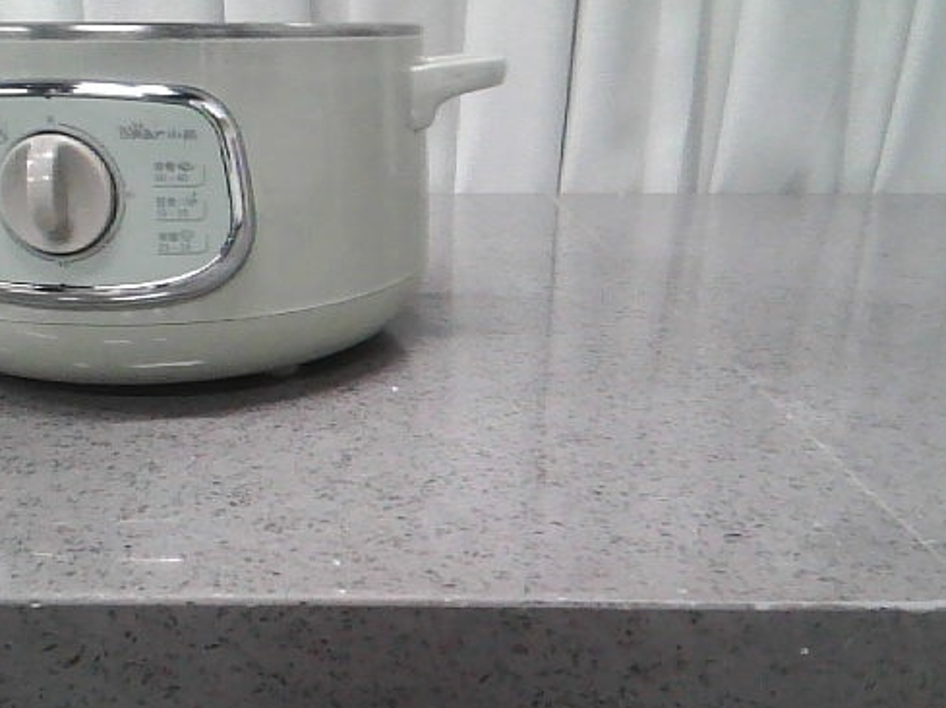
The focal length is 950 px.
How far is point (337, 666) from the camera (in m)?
0.259
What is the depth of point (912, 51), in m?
0.782
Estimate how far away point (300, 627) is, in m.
0.254
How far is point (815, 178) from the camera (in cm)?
82.8
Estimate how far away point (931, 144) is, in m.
0.815
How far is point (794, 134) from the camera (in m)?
0.808
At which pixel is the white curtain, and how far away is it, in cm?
(596, 95), 80.0 cm
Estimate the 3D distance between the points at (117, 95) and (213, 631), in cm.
18.0
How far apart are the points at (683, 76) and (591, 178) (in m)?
0.113
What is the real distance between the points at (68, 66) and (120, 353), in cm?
9.6
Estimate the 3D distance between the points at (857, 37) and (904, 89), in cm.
6.4
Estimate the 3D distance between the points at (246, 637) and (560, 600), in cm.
8.4
